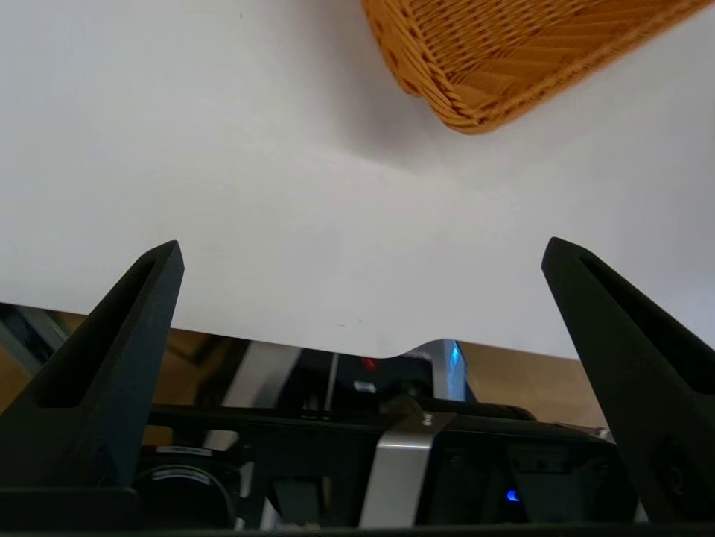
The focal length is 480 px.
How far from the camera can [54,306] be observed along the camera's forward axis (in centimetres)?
31.3

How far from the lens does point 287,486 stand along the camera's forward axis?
0.396 m

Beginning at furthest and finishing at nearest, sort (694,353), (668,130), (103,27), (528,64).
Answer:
(668,130), (528,64), (103,27), (694,353)

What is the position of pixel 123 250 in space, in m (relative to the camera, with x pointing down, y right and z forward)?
(-0.013, -0.162, 0.325)

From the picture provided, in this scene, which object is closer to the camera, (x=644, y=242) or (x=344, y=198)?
(x=344, y=198)

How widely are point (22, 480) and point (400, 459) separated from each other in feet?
1.289

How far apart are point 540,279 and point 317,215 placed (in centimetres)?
22.0

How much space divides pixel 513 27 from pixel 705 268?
1.099ft

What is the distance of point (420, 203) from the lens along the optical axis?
1.310 feet

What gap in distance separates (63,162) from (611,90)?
462 mm

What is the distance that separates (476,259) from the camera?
424mm

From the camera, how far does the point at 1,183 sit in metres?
0.296

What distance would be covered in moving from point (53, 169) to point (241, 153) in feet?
0.406

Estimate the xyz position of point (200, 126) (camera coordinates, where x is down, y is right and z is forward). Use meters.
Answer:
(-0.100, -0.111, 0.334)

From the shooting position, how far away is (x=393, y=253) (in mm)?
396

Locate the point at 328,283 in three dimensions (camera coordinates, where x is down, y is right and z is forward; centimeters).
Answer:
(1.2, -2.3, 37.9)

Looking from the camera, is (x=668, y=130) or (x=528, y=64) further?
(x=668, y=130)

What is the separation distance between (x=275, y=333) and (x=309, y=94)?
0.182 meters

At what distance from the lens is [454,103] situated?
0.990ft

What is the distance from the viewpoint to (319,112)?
0.362m

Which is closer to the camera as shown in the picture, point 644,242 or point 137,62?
point 137,62

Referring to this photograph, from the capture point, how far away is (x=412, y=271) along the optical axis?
15.88 inches

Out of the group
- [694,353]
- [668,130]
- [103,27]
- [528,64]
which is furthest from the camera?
[668,130]
